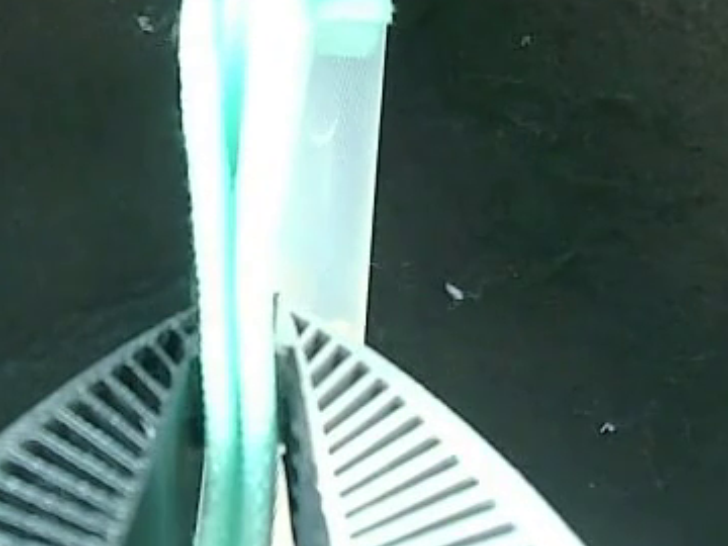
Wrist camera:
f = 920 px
Input: Which is at less depth: the surface at <662, 280> or the surface at <480, 536>?
Output: the surface at <480, 536>
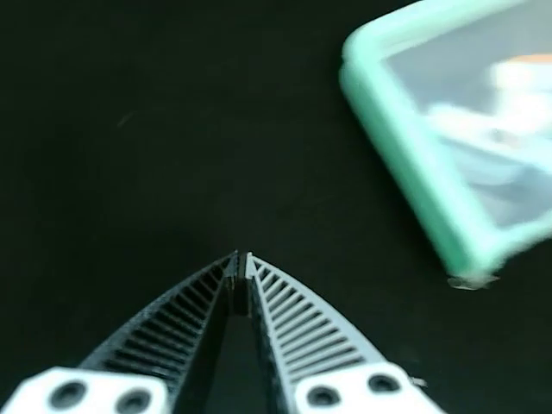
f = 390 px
Input: Which is at less depth: the surface at <177, 313> or the surface at <542, 336>?
Output: the surface at <177, 313>
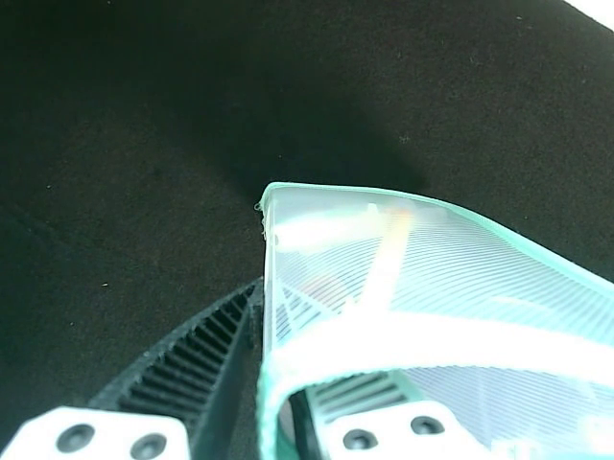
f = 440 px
Input: Which is at less depth: the surface at <312, 377> or the surface at <131, 143>?
Output: the surface at <312, 377>
